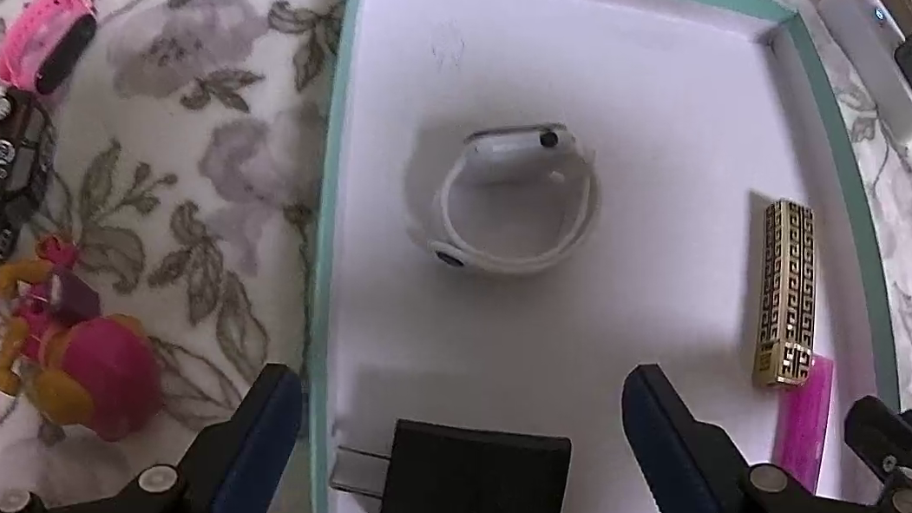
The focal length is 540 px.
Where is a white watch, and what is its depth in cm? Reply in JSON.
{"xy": [540, 156], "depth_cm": 17.1}
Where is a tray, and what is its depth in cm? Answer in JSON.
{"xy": [694, 85], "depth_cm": 23.3}
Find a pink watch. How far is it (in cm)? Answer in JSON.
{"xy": [34, 35], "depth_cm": 19.5}
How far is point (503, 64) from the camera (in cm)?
21.9
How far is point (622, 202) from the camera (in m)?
0.205
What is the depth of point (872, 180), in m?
0.241
